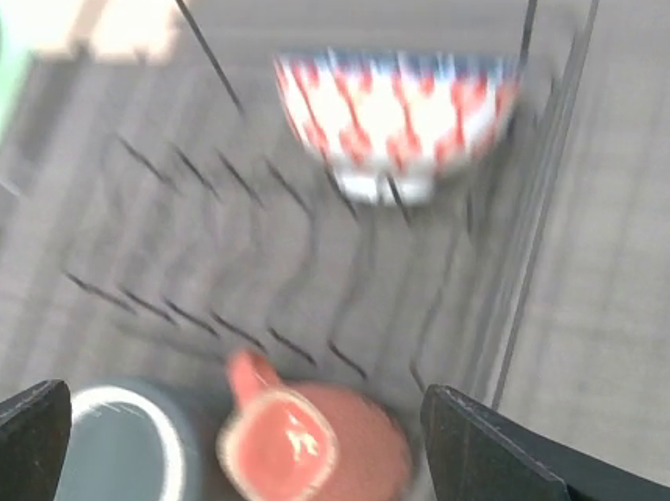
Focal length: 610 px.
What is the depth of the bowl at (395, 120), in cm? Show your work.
Real span ≈ 9.3 cm
Opposite edges: (291, 125), (503, 131)
Apparent span = √((503 - 291)² + (131 - 125)²) = 212 px
Depth = focal length · real span / apparent span = 610 · 9.3 / 212 = 26.8 cm
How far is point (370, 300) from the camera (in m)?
0.345
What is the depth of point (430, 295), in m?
0.333
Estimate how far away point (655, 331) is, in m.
0.287
